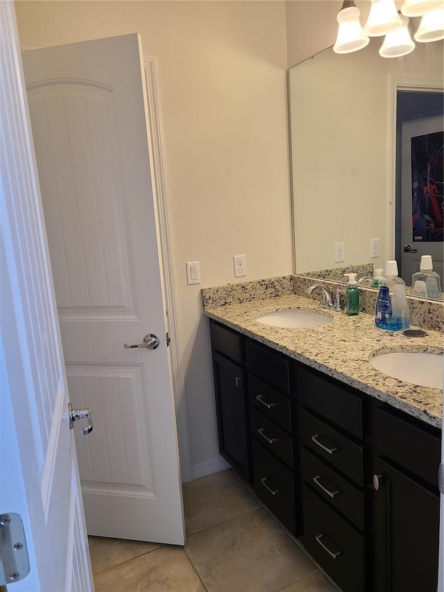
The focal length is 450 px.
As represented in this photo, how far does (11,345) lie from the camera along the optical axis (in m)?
0.50

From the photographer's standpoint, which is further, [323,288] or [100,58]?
[323,288]

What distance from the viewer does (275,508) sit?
1926 millimetres

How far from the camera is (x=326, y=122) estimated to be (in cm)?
226

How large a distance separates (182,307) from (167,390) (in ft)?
1.86

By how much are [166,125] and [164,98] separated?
0.40ft

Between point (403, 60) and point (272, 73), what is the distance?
745 mm

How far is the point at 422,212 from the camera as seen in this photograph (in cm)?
177

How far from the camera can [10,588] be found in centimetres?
48

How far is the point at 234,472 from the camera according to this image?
96.3 inches

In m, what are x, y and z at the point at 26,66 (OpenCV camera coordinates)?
(-0.71, -0.83, 1.64)

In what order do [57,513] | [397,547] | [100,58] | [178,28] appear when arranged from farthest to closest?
[178,28] → [100,58] → [397,547] → [57,513]

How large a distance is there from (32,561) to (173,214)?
1.84 meters

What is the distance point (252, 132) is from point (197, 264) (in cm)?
73

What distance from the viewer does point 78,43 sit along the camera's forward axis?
5.26 feet

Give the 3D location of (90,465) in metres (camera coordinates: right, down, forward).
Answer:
(-0.57, 0.73, 1.96)

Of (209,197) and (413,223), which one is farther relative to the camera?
(209,197)

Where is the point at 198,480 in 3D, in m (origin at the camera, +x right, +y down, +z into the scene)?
(-0.13, 0.99, 2.43)

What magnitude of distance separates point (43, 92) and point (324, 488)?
1.73 m

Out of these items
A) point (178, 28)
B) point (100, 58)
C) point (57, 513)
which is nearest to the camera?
point (57, 513)

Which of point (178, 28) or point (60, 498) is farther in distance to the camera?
point (178, 28)

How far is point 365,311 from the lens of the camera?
206cm

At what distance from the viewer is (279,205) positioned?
245cm
